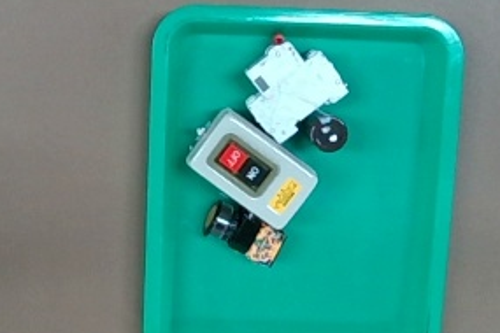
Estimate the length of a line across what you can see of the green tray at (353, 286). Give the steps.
True size: about 26.3 cm
Edges: (148, 190), (451, 202)
Size in the image = sqrt((451 - 148)^2 + (202 - 190)^2) = 303 px
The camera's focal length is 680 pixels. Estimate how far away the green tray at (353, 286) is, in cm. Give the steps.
Distance from the camera = focal length * true size / size in the image = 680 * 26.3 / 303 = 59.0 cm
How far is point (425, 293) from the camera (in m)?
0.601
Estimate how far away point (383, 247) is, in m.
0.616
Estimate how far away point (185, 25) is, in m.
0.578
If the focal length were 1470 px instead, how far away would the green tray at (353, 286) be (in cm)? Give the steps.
Distance from the camera = focal length * true size / size in the image = 1470 * 26.3 / 303 = 127.6 cm
